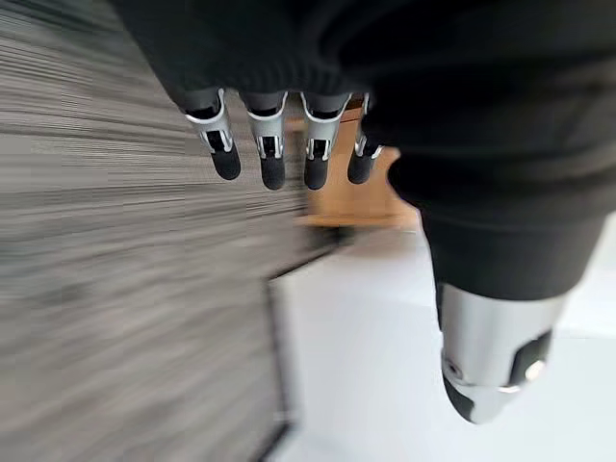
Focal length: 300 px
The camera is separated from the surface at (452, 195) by 7.3 cm.
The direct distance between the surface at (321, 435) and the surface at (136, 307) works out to 69.3 cm.
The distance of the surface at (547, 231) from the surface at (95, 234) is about 75.8 cm.
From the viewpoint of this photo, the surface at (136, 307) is 72.5 cm away.
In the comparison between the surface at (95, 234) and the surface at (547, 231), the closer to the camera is the surface at (547, 231).
